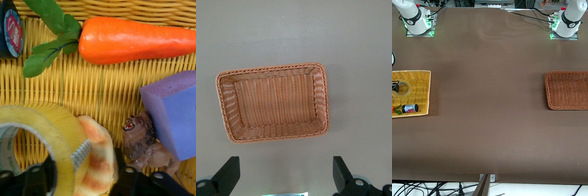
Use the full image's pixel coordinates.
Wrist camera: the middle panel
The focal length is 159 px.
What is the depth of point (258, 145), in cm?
59.9
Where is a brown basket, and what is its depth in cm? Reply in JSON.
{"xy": [271, 70], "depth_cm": 48.5}
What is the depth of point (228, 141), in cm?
59.2
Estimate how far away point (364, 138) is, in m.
0.604
